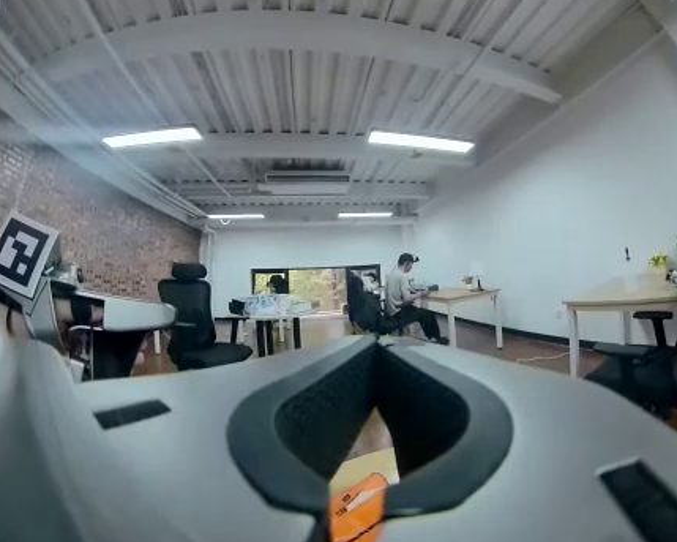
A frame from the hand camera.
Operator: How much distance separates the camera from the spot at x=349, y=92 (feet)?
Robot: About 6.6ft
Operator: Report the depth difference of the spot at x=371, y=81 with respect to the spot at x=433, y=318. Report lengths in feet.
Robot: About -3.6ft
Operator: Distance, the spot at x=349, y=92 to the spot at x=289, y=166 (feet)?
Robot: About 6.4ft
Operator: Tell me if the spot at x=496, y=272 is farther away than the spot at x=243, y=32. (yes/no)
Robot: Yes
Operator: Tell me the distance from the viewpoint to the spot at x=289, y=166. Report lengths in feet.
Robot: About 12.2ft
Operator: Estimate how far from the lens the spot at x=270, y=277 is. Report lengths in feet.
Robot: About 19.2ft
